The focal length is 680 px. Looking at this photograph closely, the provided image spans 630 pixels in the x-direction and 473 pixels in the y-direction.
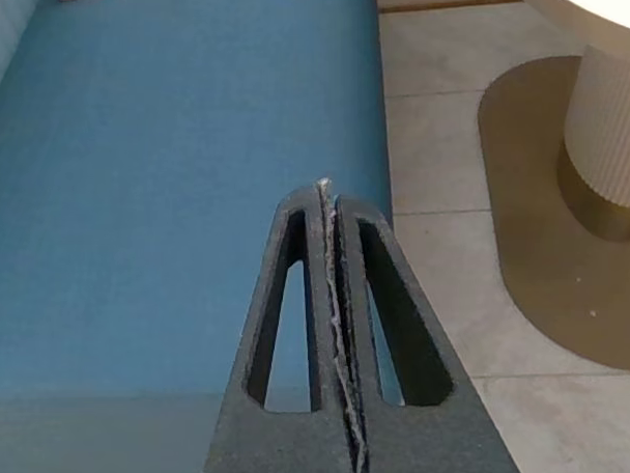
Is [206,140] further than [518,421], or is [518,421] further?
[518,421]

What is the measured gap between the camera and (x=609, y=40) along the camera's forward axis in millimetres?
386

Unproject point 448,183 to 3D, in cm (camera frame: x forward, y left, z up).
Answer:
(126.0, -24.1, 9.8)

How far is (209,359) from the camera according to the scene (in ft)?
1.886

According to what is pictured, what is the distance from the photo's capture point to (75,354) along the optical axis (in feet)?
1.940

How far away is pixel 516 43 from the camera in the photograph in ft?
4.797

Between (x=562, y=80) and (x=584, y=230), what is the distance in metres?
0.370

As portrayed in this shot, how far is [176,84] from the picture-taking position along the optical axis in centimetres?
78.2

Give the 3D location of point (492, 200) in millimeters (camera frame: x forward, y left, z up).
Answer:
(1224, -312, 64)

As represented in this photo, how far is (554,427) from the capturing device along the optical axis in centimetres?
97.5

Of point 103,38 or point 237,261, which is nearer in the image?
point 237,261

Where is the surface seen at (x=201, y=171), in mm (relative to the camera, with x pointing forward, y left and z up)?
(697, 120, 68)

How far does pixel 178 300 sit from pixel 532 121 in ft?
3.078

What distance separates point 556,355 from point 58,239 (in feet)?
2.464

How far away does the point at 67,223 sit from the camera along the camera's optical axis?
2.212 ft

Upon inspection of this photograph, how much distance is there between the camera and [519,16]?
151.5 cm

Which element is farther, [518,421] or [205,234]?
[518,421]

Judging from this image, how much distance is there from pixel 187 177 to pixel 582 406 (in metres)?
0.669

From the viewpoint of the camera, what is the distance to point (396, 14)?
1584 mm

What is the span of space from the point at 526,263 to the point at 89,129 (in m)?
0.740

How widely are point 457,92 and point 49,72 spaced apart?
0.854 metres
